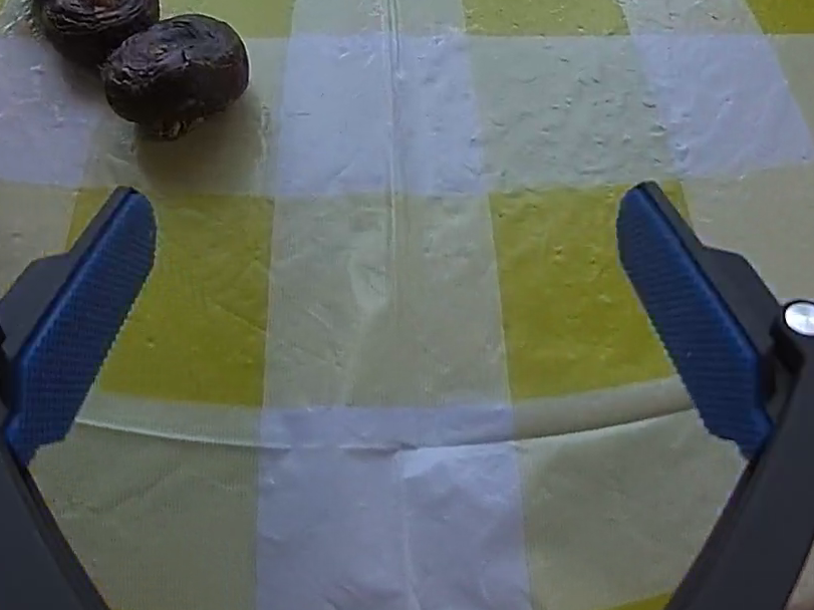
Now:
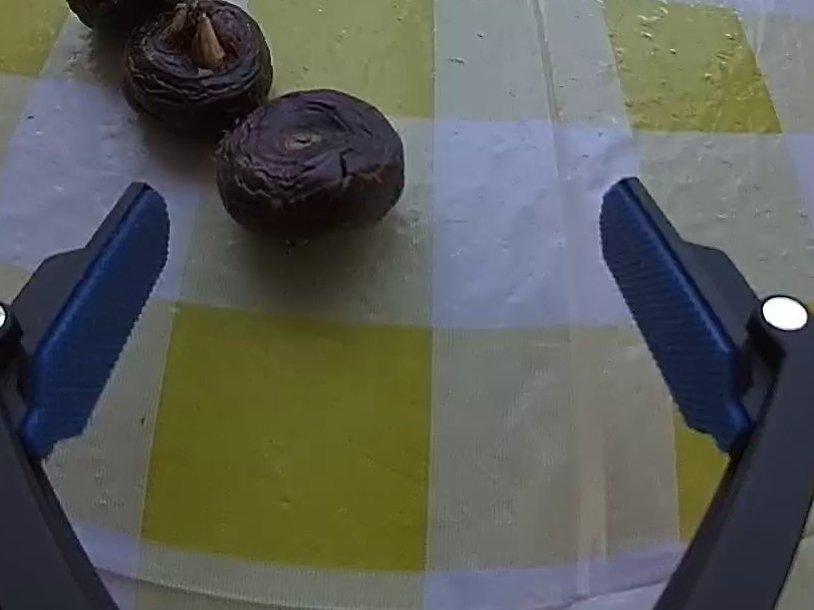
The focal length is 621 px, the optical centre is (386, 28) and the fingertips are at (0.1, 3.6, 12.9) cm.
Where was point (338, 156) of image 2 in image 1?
[181, 50]
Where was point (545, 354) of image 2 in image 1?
[369, 217]
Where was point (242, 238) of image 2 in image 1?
[133, 137]
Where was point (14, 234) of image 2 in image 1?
out of view
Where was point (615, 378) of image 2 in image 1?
[439, 242]
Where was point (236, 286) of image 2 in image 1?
[124, 172]
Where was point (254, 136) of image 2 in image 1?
[129, 48]
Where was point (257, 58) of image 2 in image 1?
out of view
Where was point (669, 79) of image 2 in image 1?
out of view
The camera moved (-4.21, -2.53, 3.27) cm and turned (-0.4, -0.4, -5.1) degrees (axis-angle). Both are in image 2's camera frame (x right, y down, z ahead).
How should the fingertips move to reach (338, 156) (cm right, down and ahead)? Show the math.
In image 1: (181, 50)
Lens distortion: small
Corrected for the turn = (181, 50) rotated by (0.4, 0.4, 5.1) degrees = (185, 28)
Parallax in x = 185 − 338 = -153 px
Pixels from centre = 185 − 386 = -201 px
Depth = (focal length × move right − pixels from centre × move ahead) / parallax = (621 × (-4.21) − (-201) × 3.27) / (-153) = (-2614.41 − (-657.27)) / (-153) = -1957.14 / (-153) = 12.8 cm
Right of the camera = (x − centre x) × depth / focal length = (338 − 386) × 12.8 / 621 = -1.0 cm
Down from the camera = (y − centre y) × depth / focal length = (156 − 28) × 12.8 / 621 = 2.6 cm
Offset = (right, down, depth) − fingertips = (-1.0, 2.6, 12.8) − (0.1, 3.6, 12.9) = (-1.1, -1.0, -0.1) cm
Would closing now pinch that exact spot? maybe
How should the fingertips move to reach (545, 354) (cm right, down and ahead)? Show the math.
In image 1: (369, 217)
Lens distortion: too large to triangulate
Estimated depth ≈ 12.1 cm
Right of the camera ≈ 3.5 cm
Down from the camera ≈ 7.2 cm
Offset = (right, down, depth) − fingertips = (3.5, 7.2, 12.1) − (0.1, 3.6, 12.9) = (3.4, 3.6, -0.8) cm
Would closing now pinch that exact spot? no
